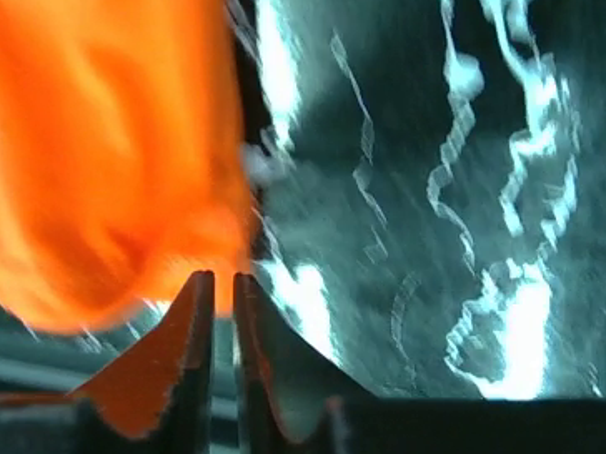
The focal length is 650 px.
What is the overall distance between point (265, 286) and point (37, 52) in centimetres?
9.1

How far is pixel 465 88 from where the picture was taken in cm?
14.3

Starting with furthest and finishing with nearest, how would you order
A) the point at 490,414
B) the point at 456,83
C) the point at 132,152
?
the point at 132,152, the point at 456,83, the point at 490,414

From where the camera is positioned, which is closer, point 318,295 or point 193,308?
point 193,308

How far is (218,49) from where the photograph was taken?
15.0 cm

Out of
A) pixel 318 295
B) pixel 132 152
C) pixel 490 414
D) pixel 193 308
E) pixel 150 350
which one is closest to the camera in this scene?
pixel 490 414

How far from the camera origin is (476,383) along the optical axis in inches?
7.57

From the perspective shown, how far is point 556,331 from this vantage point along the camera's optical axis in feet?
0.57

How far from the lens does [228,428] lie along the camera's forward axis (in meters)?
0.24

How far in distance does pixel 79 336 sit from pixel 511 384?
147 mm

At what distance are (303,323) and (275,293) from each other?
13mm

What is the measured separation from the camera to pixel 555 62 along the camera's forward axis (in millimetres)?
135

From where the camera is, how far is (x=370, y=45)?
5.62 inches

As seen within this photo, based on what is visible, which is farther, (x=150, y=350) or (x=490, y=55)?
(x=490, y=55)

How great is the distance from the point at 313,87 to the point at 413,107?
2.3 cm

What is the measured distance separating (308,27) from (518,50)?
4.4 cm

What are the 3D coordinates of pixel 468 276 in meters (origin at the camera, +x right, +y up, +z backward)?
(0.042, -0.013, -0.172)

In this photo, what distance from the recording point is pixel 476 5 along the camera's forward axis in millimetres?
132

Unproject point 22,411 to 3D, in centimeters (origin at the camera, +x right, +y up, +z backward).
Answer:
(-1.5, -1.0, -3.4)

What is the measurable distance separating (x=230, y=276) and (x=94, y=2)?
0.08 m

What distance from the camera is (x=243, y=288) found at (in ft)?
0.45

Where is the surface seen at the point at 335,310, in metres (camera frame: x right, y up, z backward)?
(0.009, -0.024, -0.191)

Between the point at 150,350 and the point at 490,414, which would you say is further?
the point at 150,350
